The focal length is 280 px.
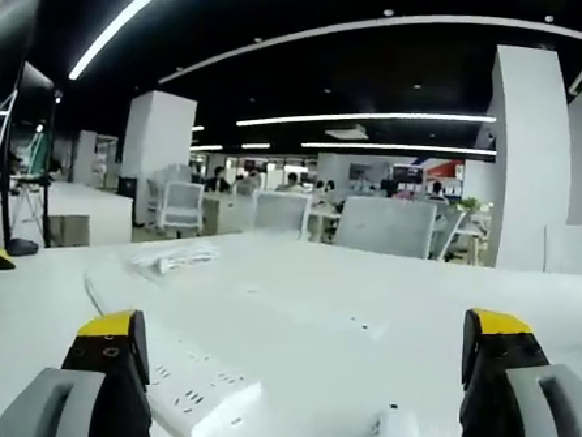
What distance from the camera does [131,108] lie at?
14.748 feet

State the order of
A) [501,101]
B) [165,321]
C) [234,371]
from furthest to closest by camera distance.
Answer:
[501,101], [165,321], [234,371]

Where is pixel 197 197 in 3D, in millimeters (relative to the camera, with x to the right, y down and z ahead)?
(-1085, -230, 3076)

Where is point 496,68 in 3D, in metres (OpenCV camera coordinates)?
(2.180, -1.556, 1.996)

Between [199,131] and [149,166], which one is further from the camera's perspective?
[199,131]

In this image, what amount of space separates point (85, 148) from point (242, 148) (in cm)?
349.8

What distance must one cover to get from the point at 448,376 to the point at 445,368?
17 millimetres

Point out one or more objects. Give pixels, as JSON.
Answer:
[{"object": "charger", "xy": [390, 433]}]

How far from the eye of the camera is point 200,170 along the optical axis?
515.6cm

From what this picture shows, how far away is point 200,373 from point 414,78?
388.5cm

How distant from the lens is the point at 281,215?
208.5cm

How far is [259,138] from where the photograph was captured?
16.582 feet

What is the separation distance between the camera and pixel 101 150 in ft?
15.723

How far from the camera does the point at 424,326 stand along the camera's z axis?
1.292 ft

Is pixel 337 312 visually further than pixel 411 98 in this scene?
No

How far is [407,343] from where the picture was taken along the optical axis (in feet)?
1.129

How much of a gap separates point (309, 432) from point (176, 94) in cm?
547.0

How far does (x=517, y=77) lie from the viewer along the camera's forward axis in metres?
1.749
